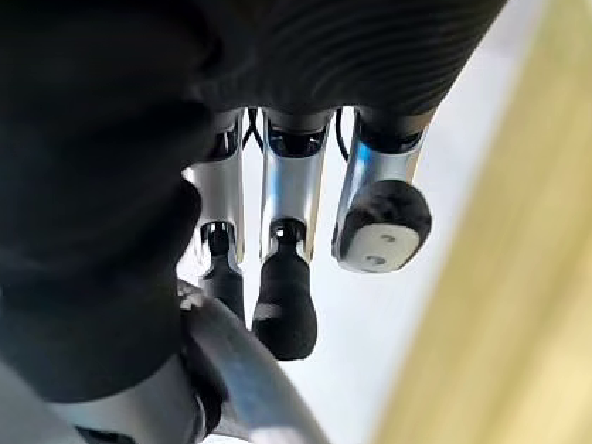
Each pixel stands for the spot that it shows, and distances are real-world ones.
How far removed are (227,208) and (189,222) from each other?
0.073m

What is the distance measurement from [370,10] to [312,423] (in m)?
0.059

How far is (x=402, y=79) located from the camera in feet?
0.243

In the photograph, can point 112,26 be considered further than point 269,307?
No

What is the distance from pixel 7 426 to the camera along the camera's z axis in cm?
8.8

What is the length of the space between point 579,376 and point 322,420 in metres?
0.263

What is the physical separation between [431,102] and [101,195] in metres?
0.066

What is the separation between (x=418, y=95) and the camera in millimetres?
81

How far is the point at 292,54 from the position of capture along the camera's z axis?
0.210 feet

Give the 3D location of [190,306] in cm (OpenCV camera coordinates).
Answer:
(-2.1, 1.7, 8.4)

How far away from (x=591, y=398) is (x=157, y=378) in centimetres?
20.0

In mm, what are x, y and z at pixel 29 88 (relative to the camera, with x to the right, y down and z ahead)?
(-24, -12, 39)

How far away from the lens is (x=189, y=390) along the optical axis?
0.241ft

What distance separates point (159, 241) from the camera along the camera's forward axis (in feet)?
0.187

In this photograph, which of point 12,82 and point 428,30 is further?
point 428,30

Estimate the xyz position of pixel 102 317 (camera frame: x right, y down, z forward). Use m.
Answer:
(-0.026, 0.013, 0.054)

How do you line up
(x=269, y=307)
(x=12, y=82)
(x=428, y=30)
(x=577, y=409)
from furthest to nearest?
(x=577, y=409) > (x=269, y=307) > (x=428, y=30) > (x=12, y=82)

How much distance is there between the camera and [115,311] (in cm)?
5.5

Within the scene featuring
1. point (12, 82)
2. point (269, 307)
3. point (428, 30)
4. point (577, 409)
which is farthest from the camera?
point (577, 409)

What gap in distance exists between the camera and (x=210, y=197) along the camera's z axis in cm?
12.9

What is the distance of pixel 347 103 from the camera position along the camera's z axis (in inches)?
3.14

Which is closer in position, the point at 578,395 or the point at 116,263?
the point at 116,263
